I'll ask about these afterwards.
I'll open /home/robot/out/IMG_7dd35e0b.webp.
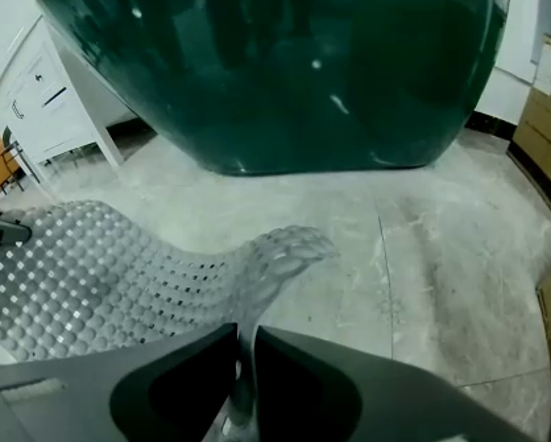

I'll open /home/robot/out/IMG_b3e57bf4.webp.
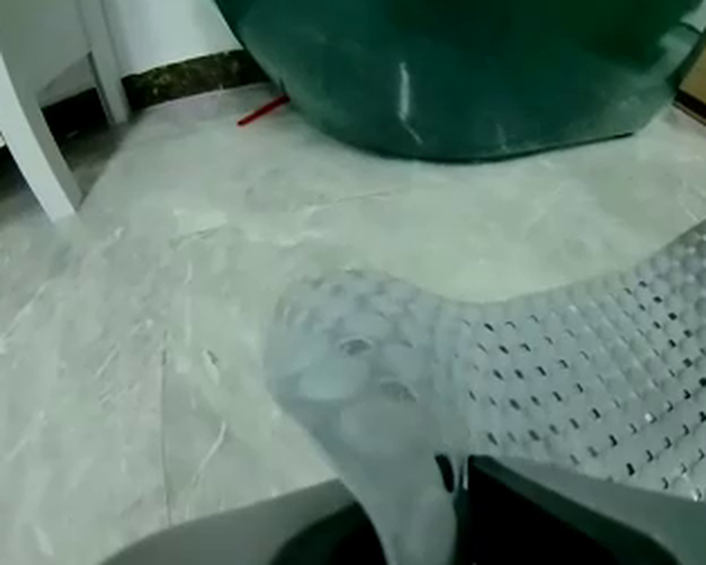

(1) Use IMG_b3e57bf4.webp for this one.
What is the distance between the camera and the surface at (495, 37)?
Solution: The depth of the surface at (495, 37) is 30.9 cm.
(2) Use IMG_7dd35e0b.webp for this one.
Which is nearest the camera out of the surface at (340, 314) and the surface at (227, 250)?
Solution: When the surface at (340, 314) and the surface at (227, 250) are compared by distance to the camera, the closer is the surface at (340, 314).
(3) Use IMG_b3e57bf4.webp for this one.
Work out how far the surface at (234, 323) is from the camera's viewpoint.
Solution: From the lens, the surface at (234, 323) is about 33.4 cm away.
